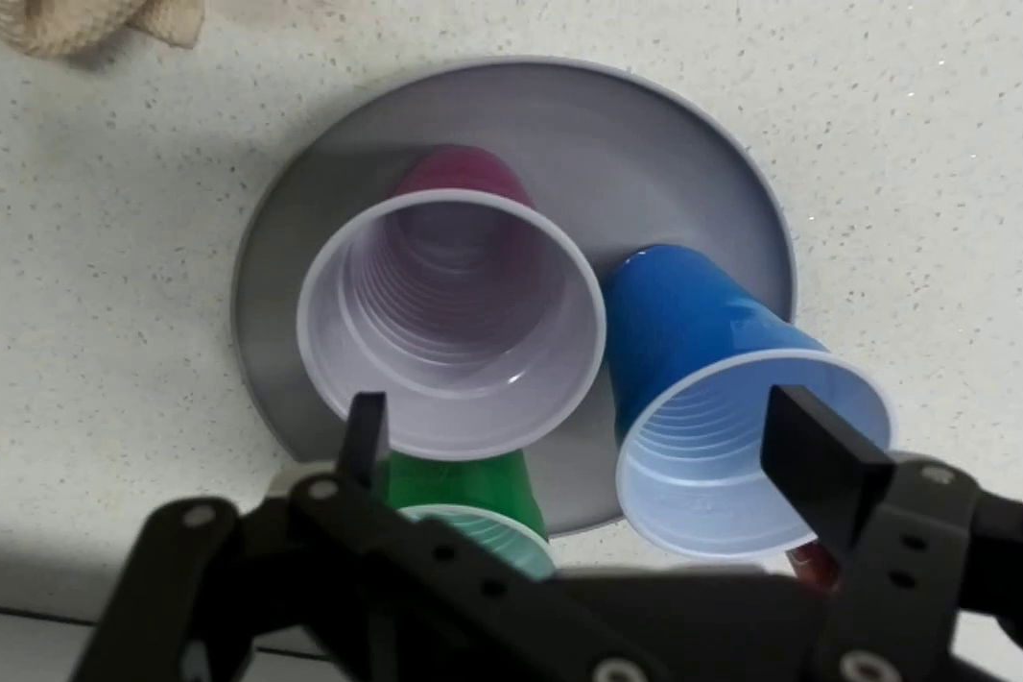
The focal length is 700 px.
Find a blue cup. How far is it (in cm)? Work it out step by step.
Pixel: (701, 349)
Edges: (630, 524), (779, 318)
Apparent span = sqrt((779 - 630)**2 + (524 - 318)**2) = 254 px
Real span ~ 8.7 cm
Depth = focal length * real span / apparent span = 700 * 8.7 / 254 = 24.0 cm
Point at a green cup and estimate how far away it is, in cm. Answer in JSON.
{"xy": [474, 493], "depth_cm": 25.8}
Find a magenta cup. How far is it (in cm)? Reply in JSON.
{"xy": [453, 304], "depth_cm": 30.4}
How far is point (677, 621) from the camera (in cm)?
8.5
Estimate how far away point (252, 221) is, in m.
0.305
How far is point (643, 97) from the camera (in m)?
0.279
